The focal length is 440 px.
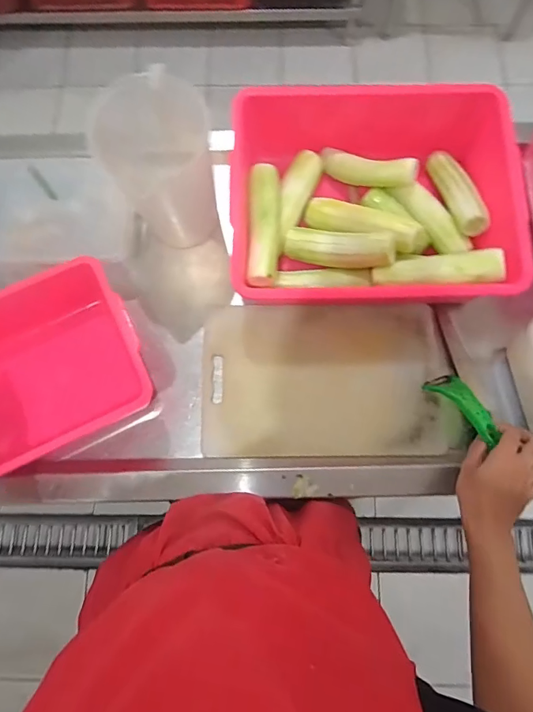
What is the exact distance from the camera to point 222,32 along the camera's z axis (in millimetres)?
1749

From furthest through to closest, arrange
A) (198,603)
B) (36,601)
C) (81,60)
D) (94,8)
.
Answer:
(81,60) > (94,8) > (36,601) > (198,603)

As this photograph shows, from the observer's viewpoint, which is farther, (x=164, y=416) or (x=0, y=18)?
(x=0, y=18)

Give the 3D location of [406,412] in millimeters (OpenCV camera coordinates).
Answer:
(205, 82, 640)

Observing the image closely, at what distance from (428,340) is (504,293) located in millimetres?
129

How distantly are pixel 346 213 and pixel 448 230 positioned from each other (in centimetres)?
15.3

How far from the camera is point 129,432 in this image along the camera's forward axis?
0.659 metres

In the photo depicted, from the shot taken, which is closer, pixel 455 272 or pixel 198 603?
pixel 198 603

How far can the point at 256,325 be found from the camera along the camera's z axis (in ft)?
2.227

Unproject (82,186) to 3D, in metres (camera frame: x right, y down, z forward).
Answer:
(-0.280, -0.258, 0.652)

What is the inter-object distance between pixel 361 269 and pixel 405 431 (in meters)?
0.242

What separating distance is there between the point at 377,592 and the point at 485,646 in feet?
3.368

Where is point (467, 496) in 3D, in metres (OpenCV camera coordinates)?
(0.247, 0.172, 0.543)

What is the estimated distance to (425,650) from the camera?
1.277m

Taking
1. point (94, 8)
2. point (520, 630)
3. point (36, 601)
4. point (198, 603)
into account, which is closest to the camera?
point (198, 603)

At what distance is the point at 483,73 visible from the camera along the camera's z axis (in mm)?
1783

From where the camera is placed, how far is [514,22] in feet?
5.475

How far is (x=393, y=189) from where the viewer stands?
0.676m

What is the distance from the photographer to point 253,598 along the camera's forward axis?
335 millimetres

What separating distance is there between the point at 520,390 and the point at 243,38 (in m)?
1.875

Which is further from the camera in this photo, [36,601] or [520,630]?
[36,601]

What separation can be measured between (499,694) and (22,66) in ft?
7.912

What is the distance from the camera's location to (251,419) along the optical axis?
25.56 inches
